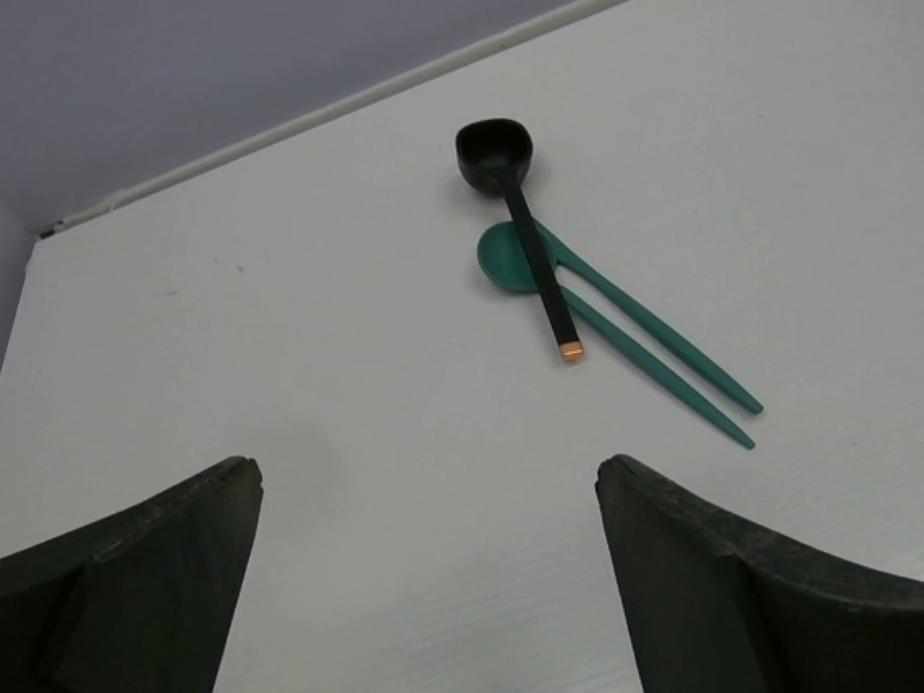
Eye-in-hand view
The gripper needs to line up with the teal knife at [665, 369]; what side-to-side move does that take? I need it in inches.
Close to 4.1 in to the right.
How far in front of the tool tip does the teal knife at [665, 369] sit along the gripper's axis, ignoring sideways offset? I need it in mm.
107 mm from the fingertips.
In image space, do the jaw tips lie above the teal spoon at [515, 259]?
No.
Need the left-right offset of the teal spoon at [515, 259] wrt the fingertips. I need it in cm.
It's 4.1 cm to the right.
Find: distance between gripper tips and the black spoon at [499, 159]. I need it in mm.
I estimate 288 mm.
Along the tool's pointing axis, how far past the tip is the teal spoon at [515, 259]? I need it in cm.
Roughly 19.0 cm.
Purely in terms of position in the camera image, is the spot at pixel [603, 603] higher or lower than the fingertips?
The spot at pixel [603, 603] is lower in the camera image.
